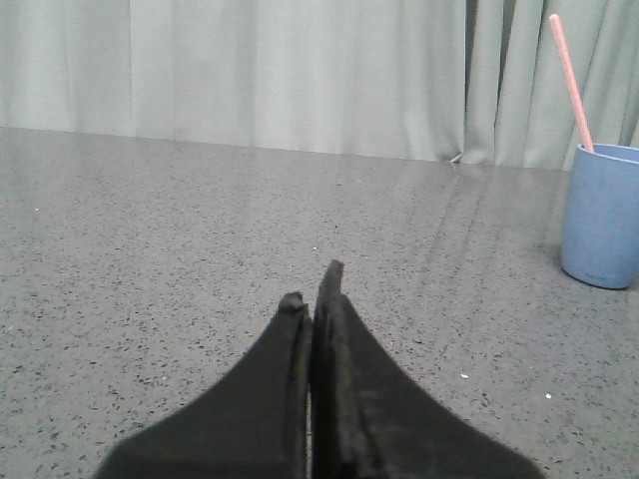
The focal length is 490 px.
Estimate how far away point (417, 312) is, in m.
0.332
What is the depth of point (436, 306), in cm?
34.3
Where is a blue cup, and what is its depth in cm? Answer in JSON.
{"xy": [600, 241], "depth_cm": 38.2}
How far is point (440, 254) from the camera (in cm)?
43.2
